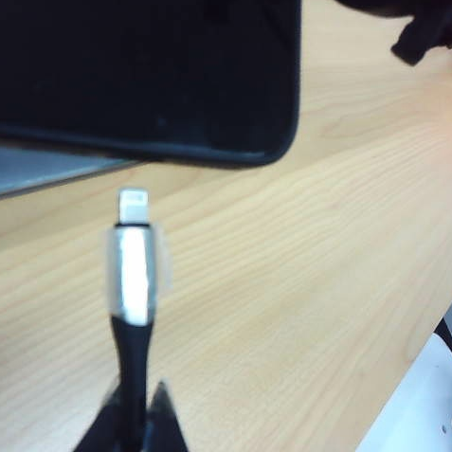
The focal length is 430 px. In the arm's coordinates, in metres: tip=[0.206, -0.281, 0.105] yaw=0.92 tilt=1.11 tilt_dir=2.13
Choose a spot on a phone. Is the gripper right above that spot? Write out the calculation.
Phone: pixel (94, 72)
Spot straight below the gripper: (22, 415)
Error right in the image ~ -0.034 m, ignoring height (the point only appears right of the landing spot because of the viewpoint)
Error up in the image ~ 0.047 m
Image right, in the arm's axes = (cos(yaw), sin(yaw)) = (cos(0.92), sin(0.92)) = (0.606, 0.796)
Image up, in the arm's axes = (-sin(yaw), cos(yaw)) = (-0.796, 0.606)
Move = error right * image right + error up * image up = -0.034 * (0.606, 0.796) + 0.047 * (-0.796, 0.606) = (-0.058, 0.001) m
New position = tip + move = (0.206, -0.281) + (-0.058, 0.001) = (0.148, -0.280) m
Distance to move = sqrt((-0.058)**2 + 0.001**2) = 0.058 m
Lined up (within 0.02 m)? 0.058 >= 0.02, so no
